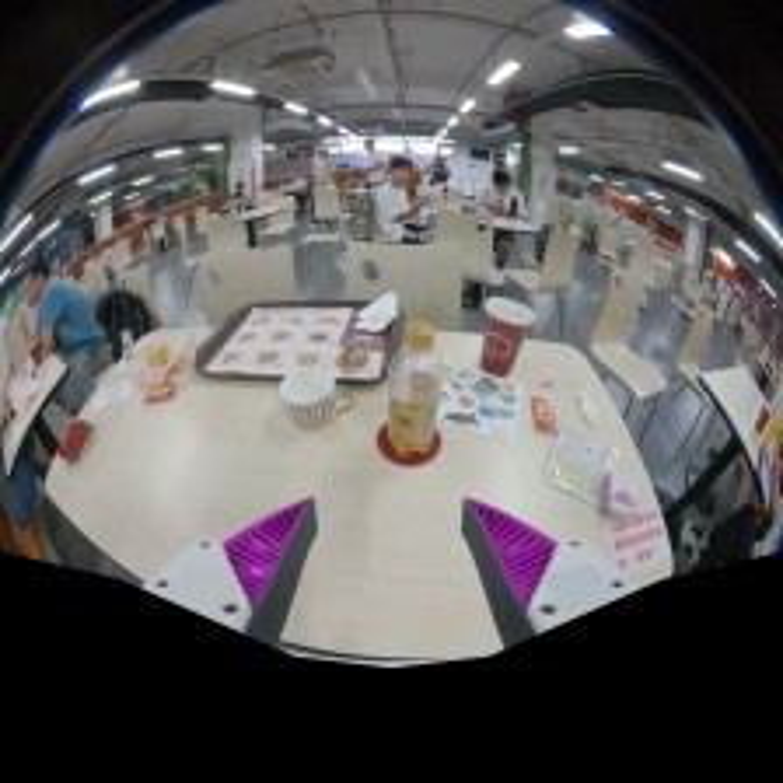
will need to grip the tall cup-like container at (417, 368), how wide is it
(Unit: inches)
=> ~2 inches
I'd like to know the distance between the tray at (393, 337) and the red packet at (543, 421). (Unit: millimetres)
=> ~314 millimetres
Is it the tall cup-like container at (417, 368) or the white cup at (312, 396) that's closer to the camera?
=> The tall cup-like container
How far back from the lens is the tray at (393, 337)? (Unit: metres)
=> ~0.58 metres
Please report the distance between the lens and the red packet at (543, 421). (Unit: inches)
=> ~18 inches
